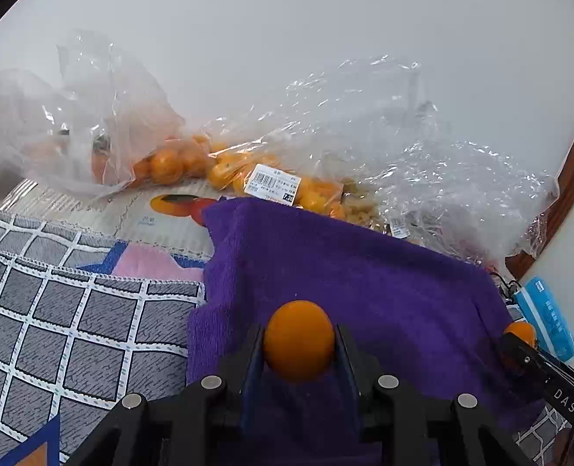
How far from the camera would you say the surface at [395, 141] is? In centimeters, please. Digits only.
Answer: 30.6
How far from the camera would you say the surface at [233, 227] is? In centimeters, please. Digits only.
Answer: 19.4
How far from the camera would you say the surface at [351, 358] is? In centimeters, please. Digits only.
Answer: 8.3
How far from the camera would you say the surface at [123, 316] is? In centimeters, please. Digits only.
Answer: 14.3
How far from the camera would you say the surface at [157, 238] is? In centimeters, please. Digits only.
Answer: 20.6
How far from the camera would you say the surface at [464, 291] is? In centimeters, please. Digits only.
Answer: 28.4
